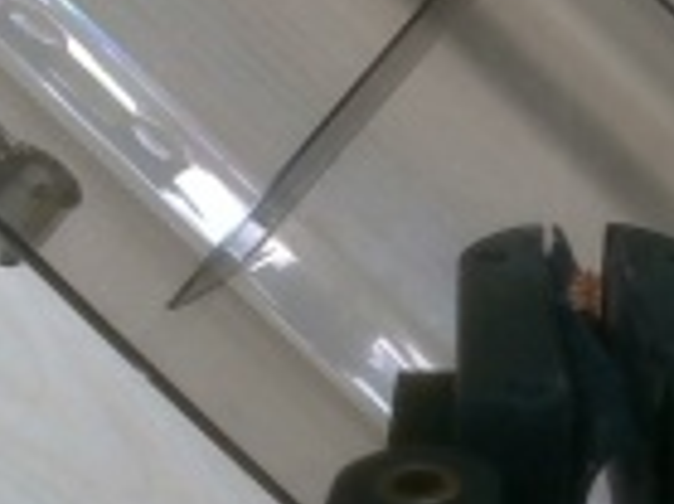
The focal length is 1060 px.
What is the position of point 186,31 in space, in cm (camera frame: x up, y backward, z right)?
(4.2, -20.7, -2.8)

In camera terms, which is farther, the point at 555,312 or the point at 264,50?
the point at 264,50

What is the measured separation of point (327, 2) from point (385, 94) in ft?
0.066

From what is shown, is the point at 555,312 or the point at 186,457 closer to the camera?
the point at 555,312

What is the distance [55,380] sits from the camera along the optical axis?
22.8cm

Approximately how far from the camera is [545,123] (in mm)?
192

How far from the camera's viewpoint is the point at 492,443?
0.077 m

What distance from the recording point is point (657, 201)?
189 mm

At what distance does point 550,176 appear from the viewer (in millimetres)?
193

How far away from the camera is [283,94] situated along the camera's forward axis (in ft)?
0.669

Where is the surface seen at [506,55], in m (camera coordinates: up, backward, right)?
(0.036, -0.191, 0.032)

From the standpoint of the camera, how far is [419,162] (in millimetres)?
199

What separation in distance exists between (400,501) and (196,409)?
51 millimetres

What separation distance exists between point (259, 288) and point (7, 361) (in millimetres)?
58

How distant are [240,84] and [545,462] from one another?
14.1 centimetres

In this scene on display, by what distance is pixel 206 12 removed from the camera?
20.5 cm

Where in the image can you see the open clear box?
(472,2)
